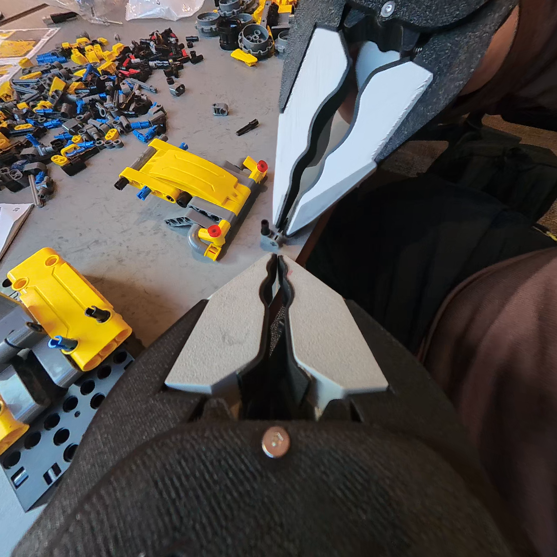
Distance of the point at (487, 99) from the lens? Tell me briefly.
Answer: Approximately 0.172 m.
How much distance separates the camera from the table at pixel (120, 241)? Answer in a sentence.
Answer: It's roughly 0.167 m from the lens.
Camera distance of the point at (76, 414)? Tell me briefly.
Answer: Maybe 0.098 m.
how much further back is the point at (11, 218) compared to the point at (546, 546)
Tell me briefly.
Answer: Estimated 0.070 m.
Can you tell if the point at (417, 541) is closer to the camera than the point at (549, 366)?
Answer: Yep
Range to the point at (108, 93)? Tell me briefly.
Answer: 0.253 m.
